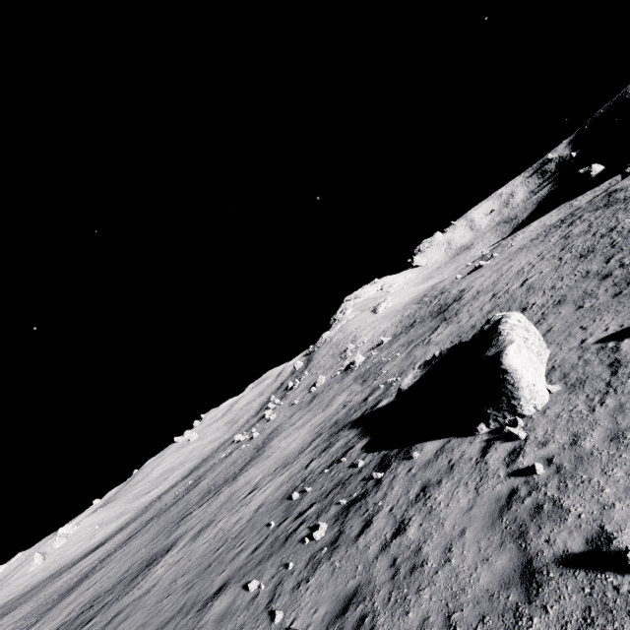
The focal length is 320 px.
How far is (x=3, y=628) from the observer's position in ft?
102

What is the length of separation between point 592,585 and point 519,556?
115cm

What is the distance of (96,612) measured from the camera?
18.0 meters

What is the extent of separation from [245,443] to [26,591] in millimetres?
46330

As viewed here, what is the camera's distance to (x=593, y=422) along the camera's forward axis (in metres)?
7.12

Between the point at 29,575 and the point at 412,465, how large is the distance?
3522 inches

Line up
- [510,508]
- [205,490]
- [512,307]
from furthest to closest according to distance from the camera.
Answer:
[205,490] > [512,307] > [510,508]

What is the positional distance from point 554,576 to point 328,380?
165ft

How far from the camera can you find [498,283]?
31891mm

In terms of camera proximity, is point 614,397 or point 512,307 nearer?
point 614,397

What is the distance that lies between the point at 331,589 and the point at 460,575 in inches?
138

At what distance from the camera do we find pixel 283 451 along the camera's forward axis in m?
26.9

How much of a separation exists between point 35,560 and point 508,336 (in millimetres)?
95087

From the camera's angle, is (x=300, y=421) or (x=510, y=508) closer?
(x=510, y=508)

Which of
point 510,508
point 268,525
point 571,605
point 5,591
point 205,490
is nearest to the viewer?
point 571,605

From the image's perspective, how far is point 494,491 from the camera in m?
7.14

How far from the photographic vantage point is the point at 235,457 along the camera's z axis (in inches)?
1658

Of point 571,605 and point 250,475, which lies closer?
point 571,605

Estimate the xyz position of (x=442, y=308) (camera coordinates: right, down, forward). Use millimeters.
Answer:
(17465, -877, 43156)

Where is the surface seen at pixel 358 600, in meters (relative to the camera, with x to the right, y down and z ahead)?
(0.94, 6.16, 6.79)

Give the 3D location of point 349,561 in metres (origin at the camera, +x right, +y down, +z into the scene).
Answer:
(0.91, 6.39, 8.16)

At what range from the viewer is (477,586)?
540cm

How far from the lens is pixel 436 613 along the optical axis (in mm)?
5430
